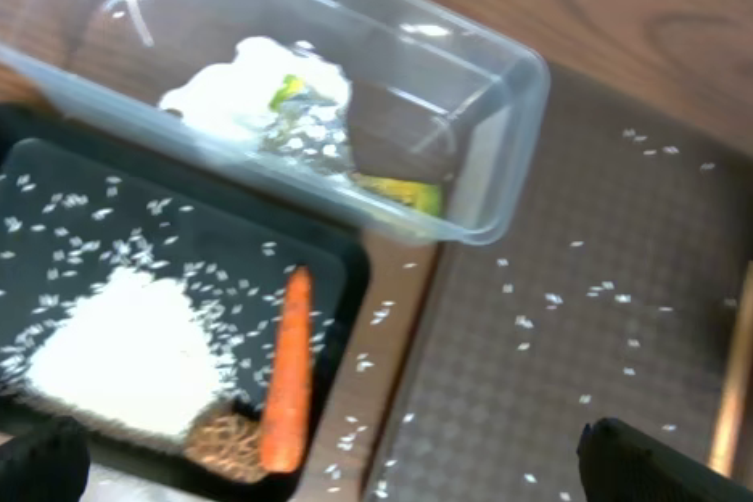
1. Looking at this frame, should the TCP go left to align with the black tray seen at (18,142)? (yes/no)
Yes
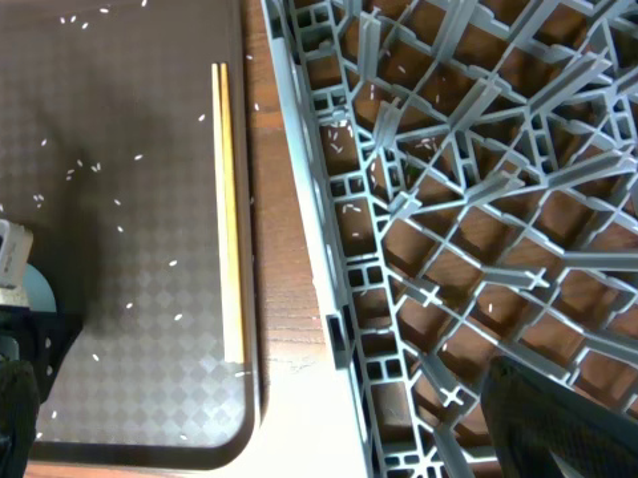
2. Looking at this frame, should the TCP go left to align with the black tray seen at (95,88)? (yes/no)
Yes
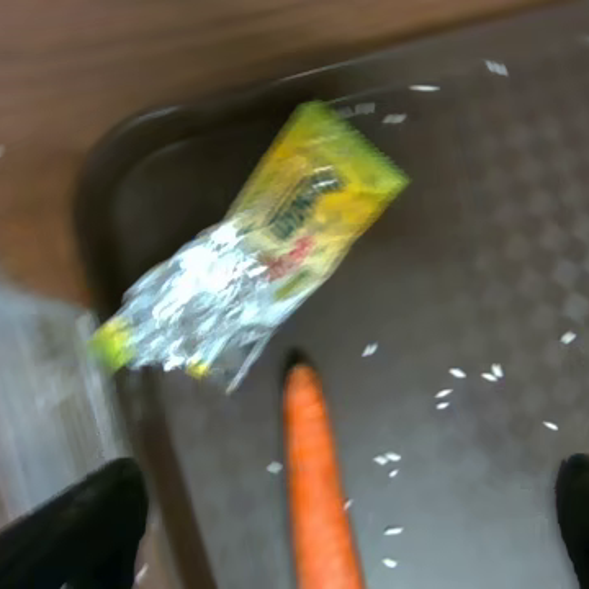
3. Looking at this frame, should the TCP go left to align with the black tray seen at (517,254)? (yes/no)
No
